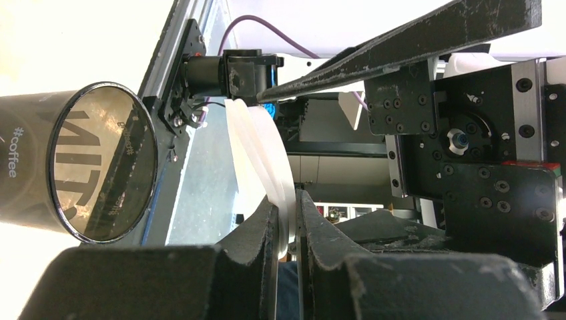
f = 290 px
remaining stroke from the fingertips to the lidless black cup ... 5.3 centimeters
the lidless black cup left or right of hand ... Left
